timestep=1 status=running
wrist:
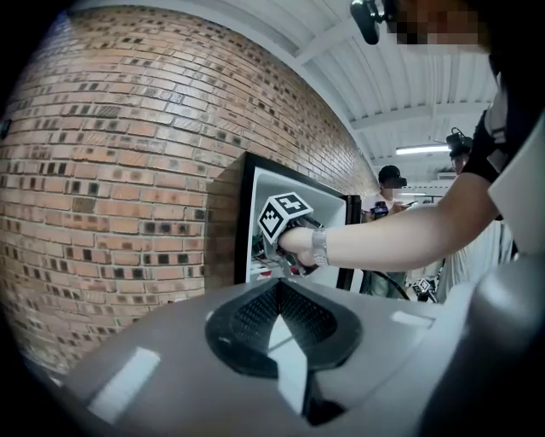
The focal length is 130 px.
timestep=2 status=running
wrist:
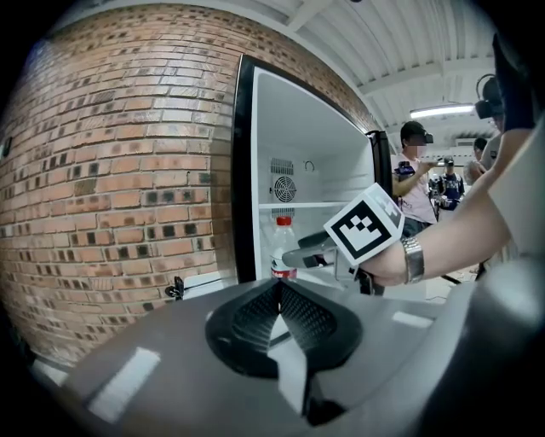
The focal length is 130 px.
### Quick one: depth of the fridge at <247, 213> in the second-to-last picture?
It's 20.3 cm away.

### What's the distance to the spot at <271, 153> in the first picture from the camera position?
Around 69.5 cm.

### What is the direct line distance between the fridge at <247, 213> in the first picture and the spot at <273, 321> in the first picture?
About 15.1 cm, straight-line.

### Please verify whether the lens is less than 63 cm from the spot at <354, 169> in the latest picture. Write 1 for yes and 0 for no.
1

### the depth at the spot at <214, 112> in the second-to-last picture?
47.1 cm.

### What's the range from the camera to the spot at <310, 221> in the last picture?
I'd say 48.0 cm.

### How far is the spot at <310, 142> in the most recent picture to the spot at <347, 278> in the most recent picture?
About 36.2 cm.

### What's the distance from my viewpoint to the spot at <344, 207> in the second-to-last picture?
Approximately 43.8 cm.

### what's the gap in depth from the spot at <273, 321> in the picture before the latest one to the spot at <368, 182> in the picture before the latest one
Around 218.9 cm, I think.

